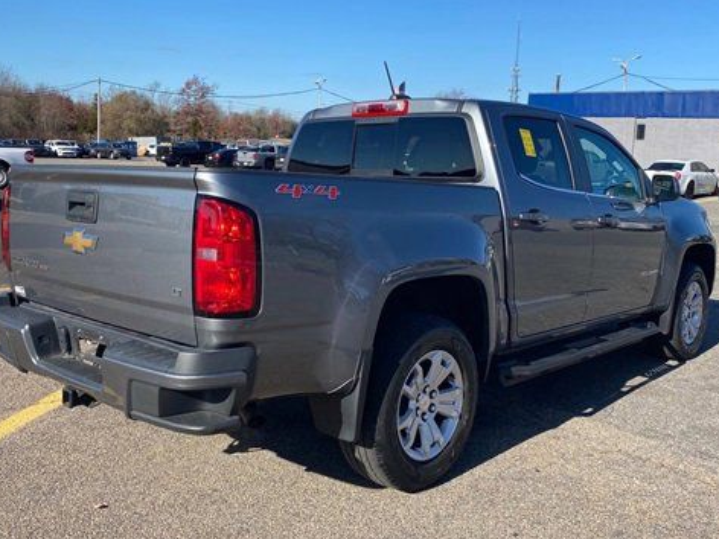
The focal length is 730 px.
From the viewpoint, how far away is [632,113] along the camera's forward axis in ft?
138

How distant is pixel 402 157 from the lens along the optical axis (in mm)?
4455

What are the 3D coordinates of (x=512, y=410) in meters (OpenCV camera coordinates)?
(1.01, 0.93, 4.79)

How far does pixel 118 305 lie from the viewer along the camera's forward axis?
10.5 feet

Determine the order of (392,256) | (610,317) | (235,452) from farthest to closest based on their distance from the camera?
1. (610,317)
2. (235,452)
3. (392,256)

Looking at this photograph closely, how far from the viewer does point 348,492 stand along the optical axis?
3570 mm

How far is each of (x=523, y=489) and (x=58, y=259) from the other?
8.29 feet

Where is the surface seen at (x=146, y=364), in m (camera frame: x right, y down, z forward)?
(-0.83, 0.37, 2.86)

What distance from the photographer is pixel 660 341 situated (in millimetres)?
5984

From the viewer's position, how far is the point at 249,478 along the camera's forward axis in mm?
3677

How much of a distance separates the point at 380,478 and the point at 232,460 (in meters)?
0.88

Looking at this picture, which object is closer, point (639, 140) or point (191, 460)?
point (191, 460)

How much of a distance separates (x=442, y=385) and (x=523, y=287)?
2.70ft

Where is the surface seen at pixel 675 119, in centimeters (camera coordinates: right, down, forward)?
(1764, -837, 4007)

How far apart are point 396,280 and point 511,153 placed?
53.4 inches

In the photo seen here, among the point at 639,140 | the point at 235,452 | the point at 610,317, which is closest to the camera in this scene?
the point at 235,452

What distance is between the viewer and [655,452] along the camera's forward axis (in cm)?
412

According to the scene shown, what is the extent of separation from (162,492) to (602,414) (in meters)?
2.81

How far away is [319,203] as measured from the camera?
3.02m

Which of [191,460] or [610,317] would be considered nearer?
[191,460]

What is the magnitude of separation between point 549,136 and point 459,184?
114 centimetres

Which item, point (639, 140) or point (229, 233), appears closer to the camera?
point (229, 233)

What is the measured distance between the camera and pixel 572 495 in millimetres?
3580
